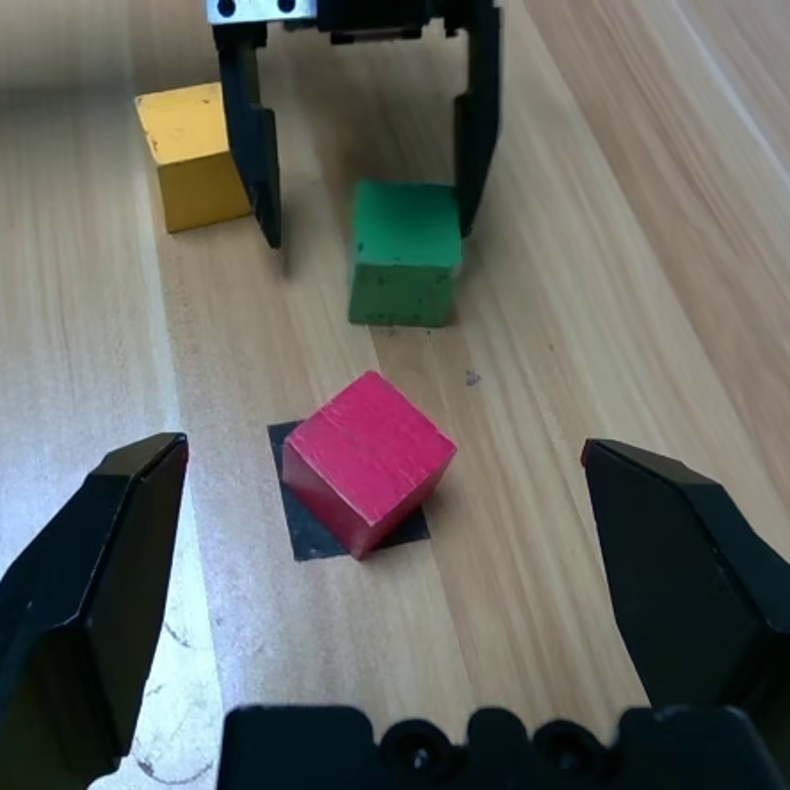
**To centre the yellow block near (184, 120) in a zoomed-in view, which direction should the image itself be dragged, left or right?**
right

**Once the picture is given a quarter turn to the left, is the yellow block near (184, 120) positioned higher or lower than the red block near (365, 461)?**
lower

